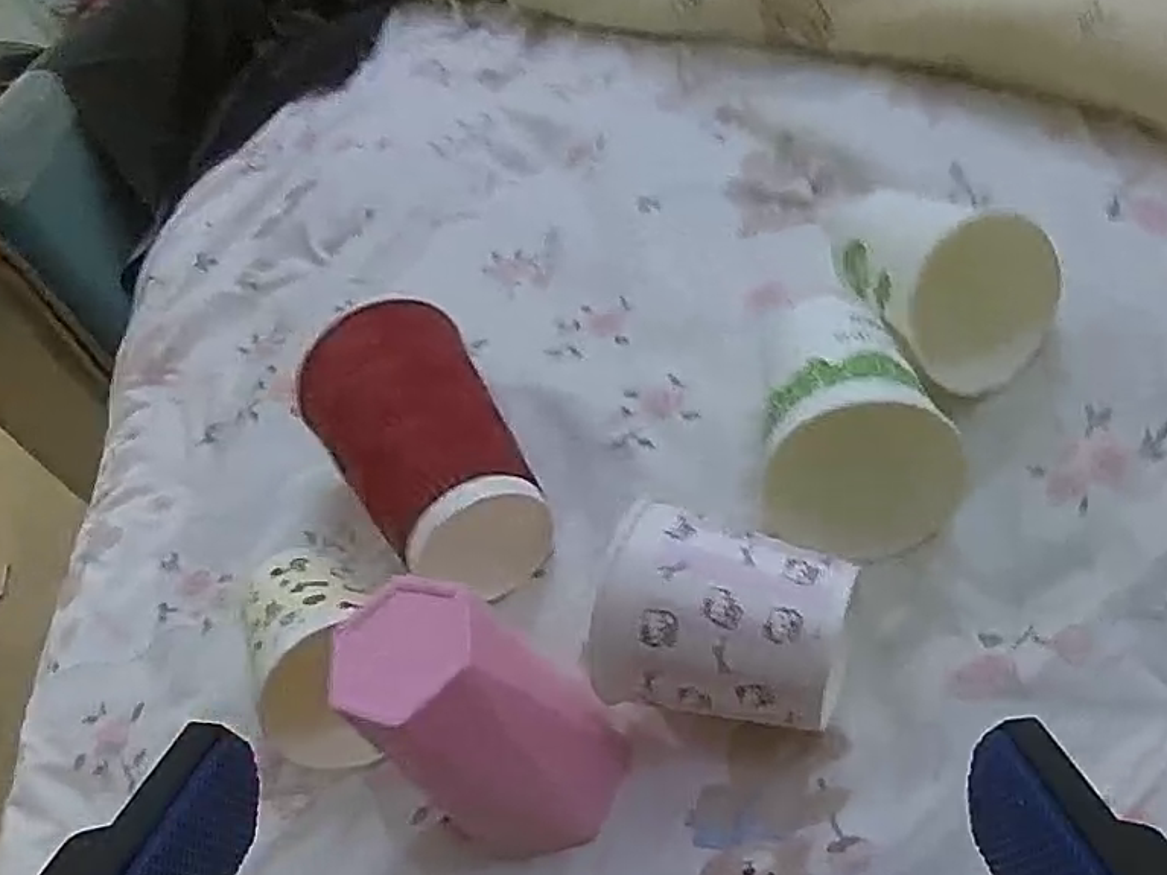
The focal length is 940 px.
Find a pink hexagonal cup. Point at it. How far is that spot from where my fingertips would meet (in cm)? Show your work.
Where the fingertips would meet: at (619, 732), depth ≈ 12.9 cm
Pink hexagonal cup: at (484, 709), depth ≈ 25.3 cm
Forward = object depth − fingertip depth = 25.3 − 12.9 = 12.4 cm
Right of the fingertips ≈ -3.6 cm
Down from the fingertips ≈ 2.9 cm
Straight-line distance = √(forward² + right² + down²) = √(12.4² + (-3.6)² + 2.9²) = 13.2 cm
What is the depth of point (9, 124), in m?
0.59
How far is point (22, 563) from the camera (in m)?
1.50
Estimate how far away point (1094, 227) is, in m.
0.36
